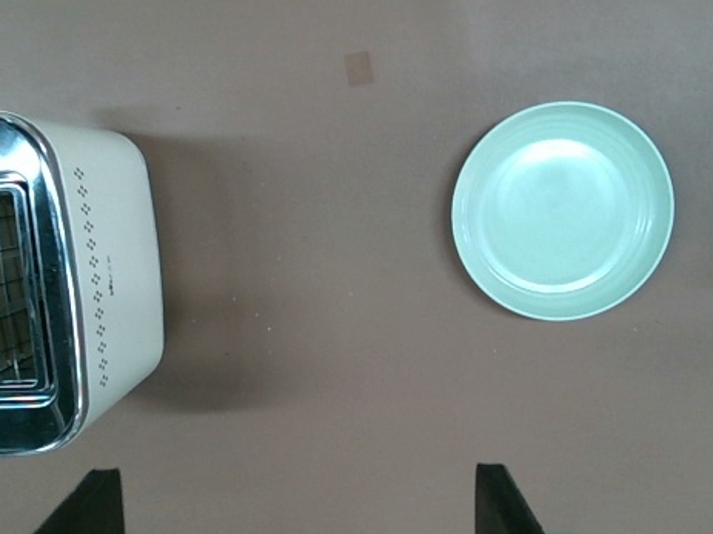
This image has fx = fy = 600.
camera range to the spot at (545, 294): 572 millimetres
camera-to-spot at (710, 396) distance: 589 millimetres
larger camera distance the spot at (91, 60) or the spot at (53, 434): the spot at (91, 60)
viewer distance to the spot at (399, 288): 583 millimetres
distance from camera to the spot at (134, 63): 557 millimetres
